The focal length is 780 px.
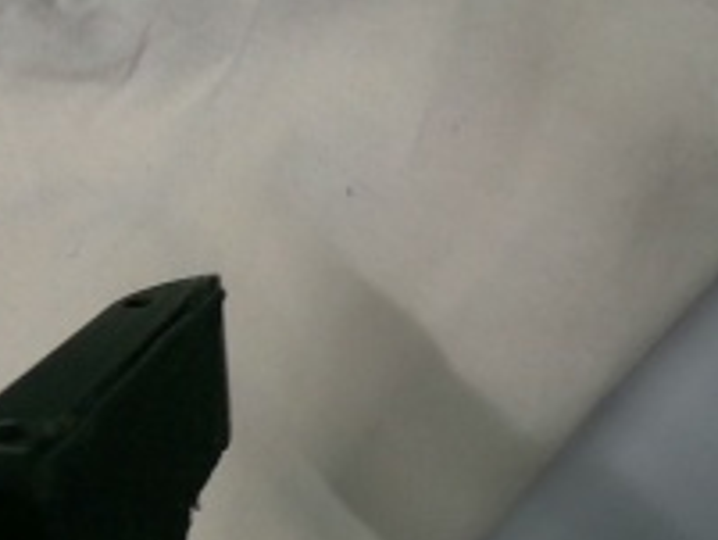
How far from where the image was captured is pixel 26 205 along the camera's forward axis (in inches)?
5.78

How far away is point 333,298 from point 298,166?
0.023m

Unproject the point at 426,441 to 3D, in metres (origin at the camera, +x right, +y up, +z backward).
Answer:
(0.010, -0.025, -0.113)

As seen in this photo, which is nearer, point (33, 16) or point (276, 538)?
point (276, 538)

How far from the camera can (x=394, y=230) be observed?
121 mm

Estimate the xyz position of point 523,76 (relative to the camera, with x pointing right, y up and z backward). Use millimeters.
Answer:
(25, 29, -116)

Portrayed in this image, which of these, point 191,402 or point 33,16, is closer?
point 191,402

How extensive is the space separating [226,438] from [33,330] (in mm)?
63

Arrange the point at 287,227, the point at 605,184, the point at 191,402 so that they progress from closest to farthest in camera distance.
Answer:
the point at 191,402, the point at 605,184, the point at 287,227

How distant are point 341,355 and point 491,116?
4.3 centimetres

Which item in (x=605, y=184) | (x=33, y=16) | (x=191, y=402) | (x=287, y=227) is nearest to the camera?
(x=191, y=402)

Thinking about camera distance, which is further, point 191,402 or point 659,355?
point 659,355

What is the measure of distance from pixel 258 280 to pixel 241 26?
4.6 centimetres

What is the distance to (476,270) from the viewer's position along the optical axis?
4.48 inches

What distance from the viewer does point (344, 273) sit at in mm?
123

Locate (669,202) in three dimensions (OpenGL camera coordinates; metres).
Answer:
(0.045, 0.010, -0.106)

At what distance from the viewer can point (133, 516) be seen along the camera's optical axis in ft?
0.239

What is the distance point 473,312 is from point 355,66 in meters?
0.047

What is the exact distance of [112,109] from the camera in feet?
0.475

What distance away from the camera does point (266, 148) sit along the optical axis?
0.436 ft

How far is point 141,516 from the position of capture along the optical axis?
74 mm

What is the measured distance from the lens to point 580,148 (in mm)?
110

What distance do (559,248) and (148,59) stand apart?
0.082 m
